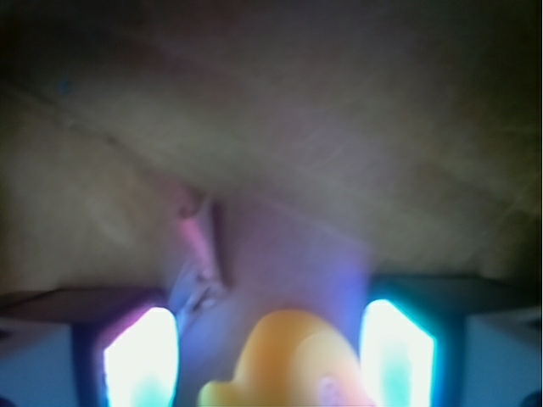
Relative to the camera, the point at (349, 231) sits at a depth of 62 mm.
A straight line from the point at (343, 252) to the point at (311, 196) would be 14 mm long.
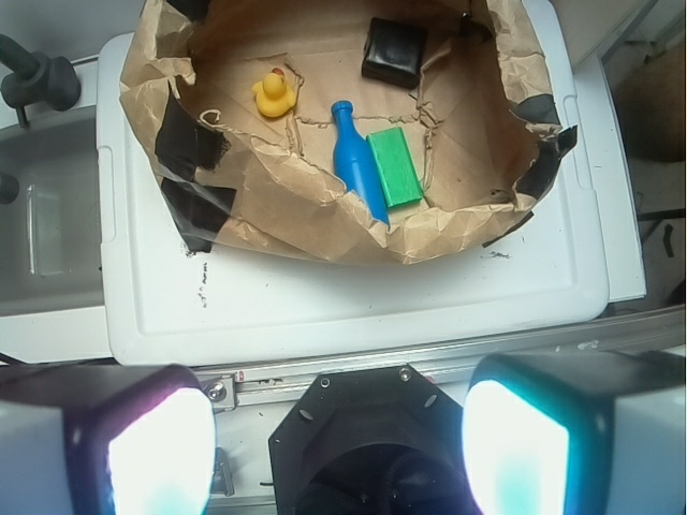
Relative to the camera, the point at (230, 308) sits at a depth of 282 mm.
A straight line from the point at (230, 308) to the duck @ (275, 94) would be 173 mm long.
